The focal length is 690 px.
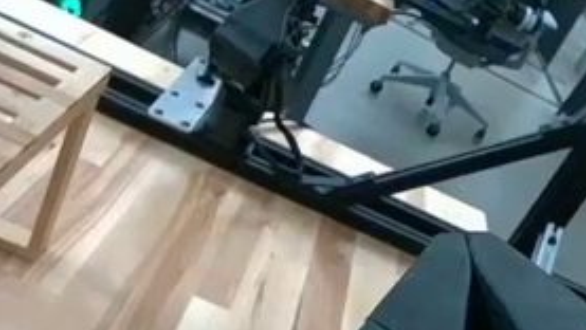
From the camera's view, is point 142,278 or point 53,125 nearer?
point 53,125

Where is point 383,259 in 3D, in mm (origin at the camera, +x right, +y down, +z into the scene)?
(103, 104, 755)

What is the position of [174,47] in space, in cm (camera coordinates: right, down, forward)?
(-42.8, -44.2, 266.4)

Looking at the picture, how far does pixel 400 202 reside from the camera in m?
0.835

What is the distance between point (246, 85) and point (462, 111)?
3310 mm

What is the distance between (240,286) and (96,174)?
178 millimetres

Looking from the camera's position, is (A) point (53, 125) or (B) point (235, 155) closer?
(A) point (53, 125)

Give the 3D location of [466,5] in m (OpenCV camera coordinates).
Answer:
(0.490, -0.450, 1.870)

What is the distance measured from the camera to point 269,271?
0.662 m

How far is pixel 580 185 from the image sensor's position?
70.6cm

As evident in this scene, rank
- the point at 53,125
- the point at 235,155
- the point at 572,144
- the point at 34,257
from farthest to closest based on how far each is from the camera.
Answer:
1. the point at 235,155
2. the point at 572,144
3. the point at 34,257
4. the point at 53,125

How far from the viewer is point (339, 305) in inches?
25.97

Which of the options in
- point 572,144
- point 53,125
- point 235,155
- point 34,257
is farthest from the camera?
point 235,155

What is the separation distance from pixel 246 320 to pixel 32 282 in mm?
166

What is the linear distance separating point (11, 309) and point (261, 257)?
0.228 metres

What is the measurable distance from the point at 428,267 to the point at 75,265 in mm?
526

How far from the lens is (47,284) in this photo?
0.552 meters

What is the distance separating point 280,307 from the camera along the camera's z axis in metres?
0.625

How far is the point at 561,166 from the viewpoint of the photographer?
70.8 centimetres

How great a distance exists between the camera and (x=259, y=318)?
605 mm

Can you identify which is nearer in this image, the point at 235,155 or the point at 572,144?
the point at 572,144

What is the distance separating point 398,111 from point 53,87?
3127 millimetres

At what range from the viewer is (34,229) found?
0.551 meters
